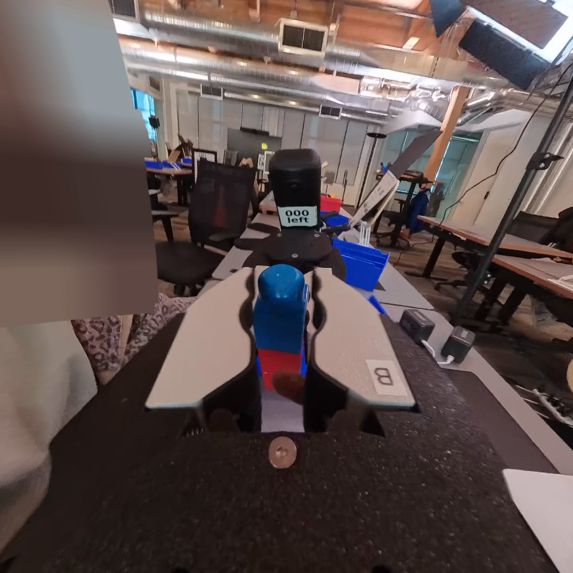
camera-to-point at 329,51 distance (meters): 3.58
the point at 415,263 distance from lens (meters): 3.76
which farther the point at 430,395 or the point at 133,539: point at 430,395
estimated depth of the point at 418,338 (meters): 0.61
the point at 439,49 depth (meters): 3.87
3D dist the point at 133,539 to the point at 180,61 (meters): 6.94
lens-to-point at 180,61 distance (meters): 4.82
point-to-point distance the point at 430,395–the point at 439,49 (meters): 5.93
